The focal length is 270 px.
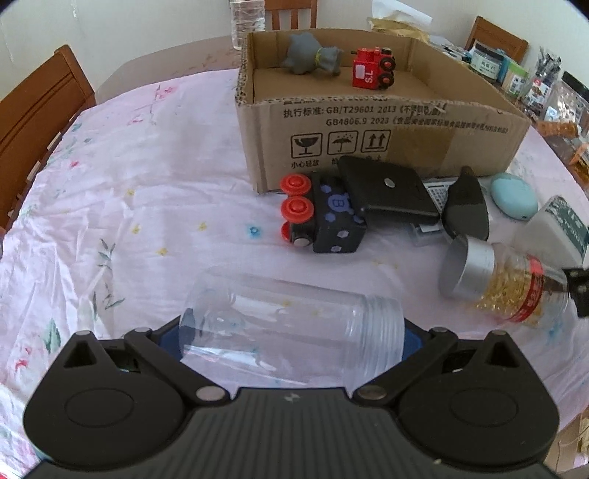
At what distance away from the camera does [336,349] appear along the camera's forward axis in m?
0.118

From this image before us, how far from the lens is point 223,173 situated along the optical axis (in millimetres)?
212

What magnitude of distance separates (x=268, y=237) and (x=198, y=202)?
0.063 metres

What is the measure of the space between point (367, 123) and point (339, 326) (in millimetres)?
122

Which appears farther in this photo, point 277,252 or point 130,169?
point 130,169

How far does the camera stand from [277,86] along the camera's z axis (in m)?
0.279

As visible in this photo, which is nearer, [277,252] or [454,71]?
[277,252]

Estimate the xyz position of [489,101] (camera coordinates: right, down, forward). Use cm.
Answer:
(20.5, -15.3, 19.9)

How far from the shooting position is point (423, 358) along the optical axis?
73 millimetres

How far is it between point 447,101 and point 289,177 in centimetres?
12.1

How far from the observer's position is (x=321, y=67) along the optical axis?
27.6cm

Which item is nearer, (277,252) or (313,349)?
(313,349)

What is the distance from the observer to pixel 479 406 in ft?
0.149

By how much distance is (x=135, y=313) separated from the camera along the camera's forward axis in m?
0.149

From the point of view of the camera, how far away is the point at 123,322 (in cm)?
14.4

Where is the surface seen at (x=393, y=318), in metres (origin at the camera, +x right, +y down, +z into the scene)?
(0.045, 0.031, 0.112)

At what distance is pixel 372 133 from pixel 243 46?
185 millimetres

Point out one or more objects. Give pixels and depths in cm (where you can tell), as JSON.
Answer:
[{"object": "water bottle", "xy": [246, 18]}, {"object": "red toy train", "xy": [372, 68], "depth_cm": 25.4}, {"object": "clear empty plastic jar", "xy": [290, 324]}, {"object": "black case", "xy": [390, 192], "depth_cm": 16.2}, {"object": "open cardboard box", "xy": [368, 122], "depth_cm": 15.5}, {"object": "grey toy", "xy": [313, 53], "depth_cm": 27.2}]
